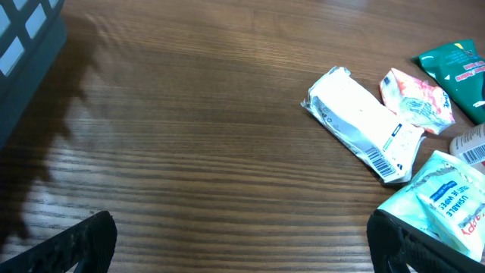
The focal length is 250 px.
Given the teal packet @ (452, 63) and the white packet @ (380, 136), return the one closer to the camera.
It's the white packet.
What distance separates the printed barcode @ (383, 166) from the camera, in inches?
Looks like 9.1 in.
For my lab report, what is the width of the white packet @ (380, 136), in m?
About 0.059 m across.
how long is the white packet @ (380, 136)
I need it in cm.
About 11.9 cm, I think.
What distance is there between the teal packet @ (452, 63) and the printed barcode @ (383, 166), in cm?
Estimated: 23.1 cm.
